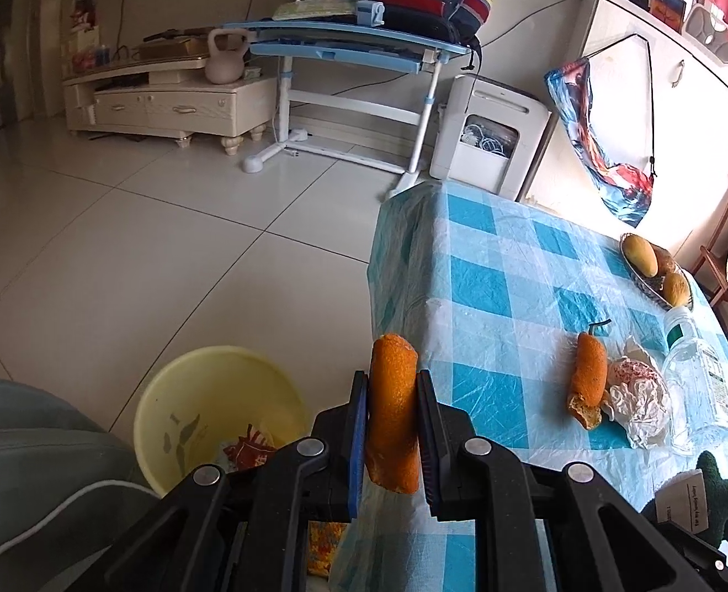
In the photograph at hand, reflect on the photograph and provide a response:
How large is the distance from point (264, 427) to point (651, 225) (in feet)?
4.85

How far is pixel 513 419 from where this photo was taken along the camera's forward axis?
19.5 centimetres

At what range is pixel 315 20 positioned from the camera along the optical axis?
793 millimetres

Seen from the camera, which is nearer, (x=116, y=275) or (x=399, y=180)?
(x=116, y=275)

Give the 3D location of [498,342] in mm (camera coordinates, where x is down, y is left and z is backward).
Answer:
(35, -99, -237)

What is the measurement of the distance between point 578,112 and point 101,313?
1512 mm

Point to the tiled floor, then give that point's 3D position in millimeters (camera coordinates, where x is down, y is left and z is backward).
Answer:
(168, 247), at (-140, 567, -863)

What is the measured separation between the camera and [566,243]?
1.154ft

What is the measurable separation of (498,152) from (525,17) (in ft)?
1.96

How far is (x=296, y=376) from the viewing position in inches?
25.92

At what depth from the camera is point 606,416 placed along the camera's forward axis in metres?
0.20

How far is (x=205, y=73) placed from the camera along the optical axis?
1.14 m

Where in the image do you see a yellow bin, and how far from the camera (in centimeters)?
(217,411), 46.3 centimeters

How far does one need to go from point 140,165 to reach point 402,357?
1572mm

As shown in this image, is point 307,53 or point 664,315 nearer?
point 664,315

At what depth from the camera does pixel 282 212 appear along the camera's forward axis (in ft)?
3.38

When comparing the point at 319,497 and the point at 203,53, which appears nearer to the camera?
the point at 319,497

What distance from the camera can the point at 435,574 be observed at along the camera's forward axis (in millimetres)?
125

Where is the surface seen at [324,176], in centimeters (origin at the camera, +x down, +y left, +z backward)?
(-44.8, 15.1, -122.2)
